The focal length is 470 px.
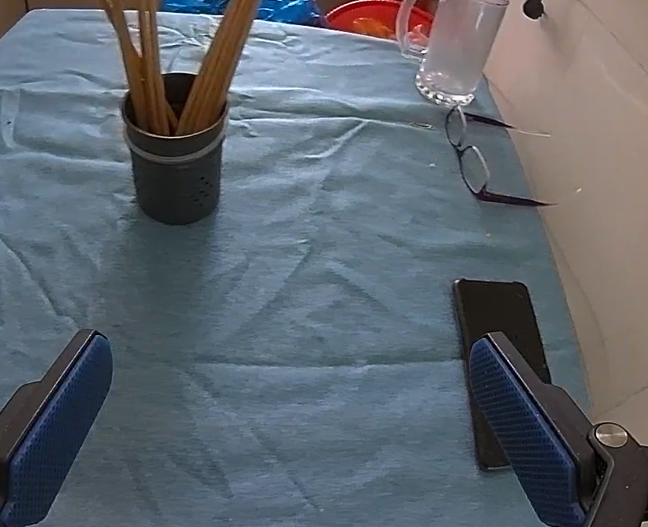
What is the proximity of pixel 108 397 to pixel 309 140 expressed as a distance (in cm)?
31.2

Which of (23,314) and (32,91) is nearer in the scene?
(23,314)

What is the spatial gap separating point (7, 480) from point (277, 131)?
17.27 inches

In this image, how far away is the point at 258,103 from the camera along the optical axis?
0.487m

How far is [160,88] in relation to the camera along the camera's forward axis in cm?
32.1

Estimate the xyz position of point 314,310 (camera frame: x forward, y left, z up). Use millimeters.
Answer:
(358, 7, -36)

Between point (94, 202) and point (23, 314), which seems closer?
point (23, 314)

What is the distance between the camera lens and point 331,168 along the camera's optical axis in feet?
1.471

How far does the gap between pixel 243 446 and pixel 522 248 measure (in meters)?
0.315

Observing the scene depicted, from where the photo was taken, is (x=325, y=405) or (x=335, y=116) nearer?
(x=325, y=405)

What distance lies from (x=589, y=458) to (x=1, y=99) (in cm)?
59.2

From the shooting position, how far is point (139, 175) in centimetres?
33.7

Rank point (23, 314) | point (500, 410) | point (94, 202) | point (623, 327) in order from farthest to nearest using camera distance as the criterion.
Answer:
point (623, 327)
point (94, 202)
point (23, 314)
point (500, 410)

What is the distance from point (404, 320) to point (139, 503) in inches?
9.27

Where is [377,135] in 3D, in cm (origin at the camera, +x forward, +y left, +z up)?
(49.0, -5.9, 13.6)

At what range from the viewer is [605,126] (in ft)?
1.682

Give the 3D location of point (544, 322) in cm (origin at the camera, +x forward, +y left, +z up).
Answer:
(38.5, -19.7, -5.7)

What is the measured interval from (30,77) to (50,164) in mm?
175

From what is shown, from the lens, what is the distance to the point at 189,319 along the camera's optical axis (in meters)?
0.333

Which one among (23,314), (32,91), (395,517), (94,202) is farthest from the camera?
(32,91)

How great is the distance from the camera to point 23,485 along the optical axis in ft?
0.218

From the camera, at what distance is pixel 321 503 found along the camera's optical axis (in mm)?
274

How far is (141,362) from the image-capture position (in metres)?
0.306
